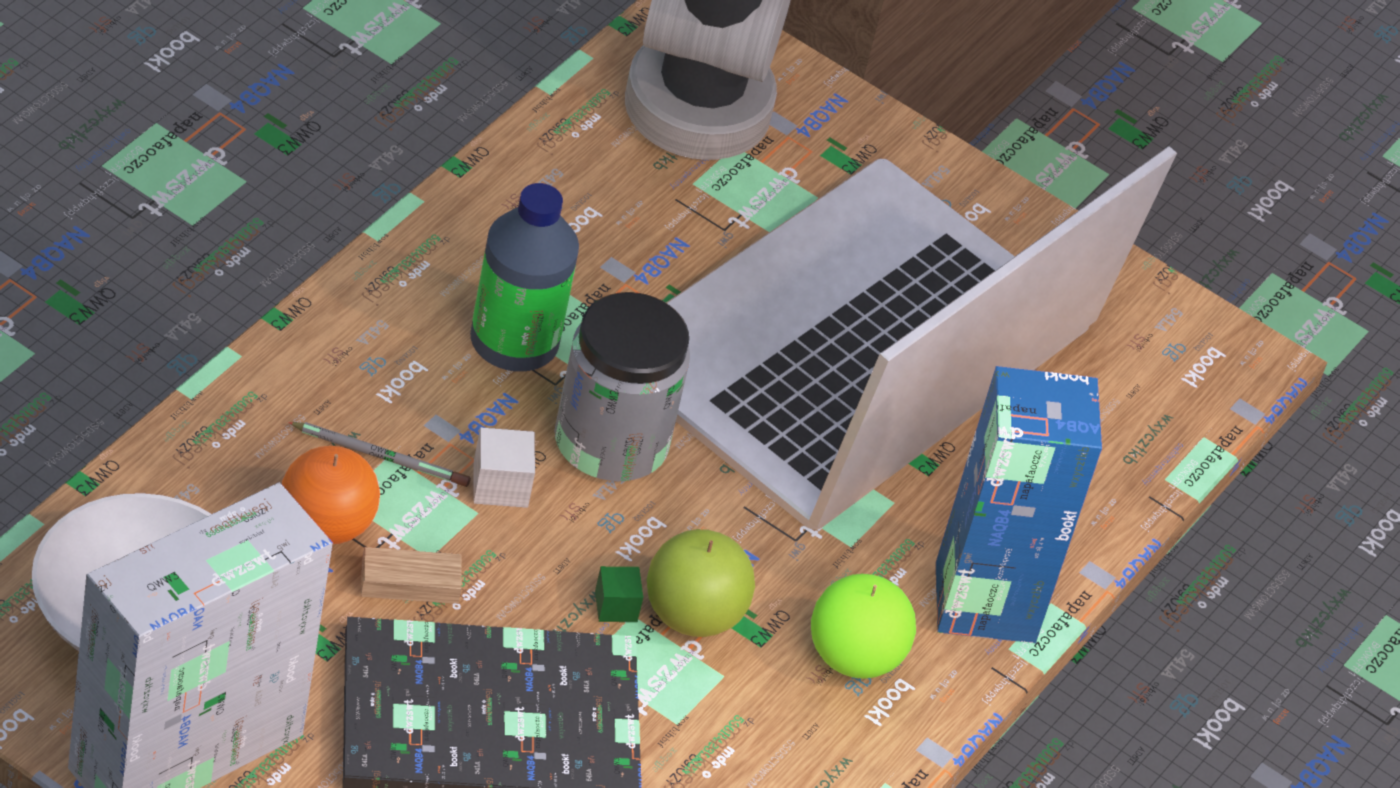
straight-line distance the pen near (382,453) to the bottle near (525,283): 0.16 m
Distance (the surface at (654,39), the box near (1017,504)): 0.52 m
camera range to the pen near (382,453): 3.20 m
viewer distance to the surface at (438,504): 3.18 m
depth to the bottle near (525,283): 3.21 m
